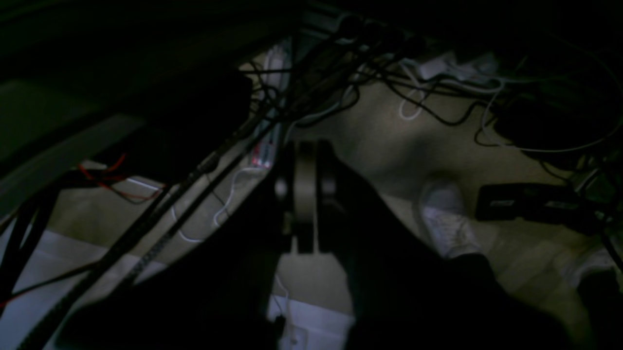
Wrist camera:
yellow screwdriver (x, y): Not in this picture.
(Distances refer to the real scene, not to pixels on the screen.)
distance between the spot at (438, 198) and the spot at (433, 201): 0.6 in.
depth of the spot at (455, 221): 29.1 in.
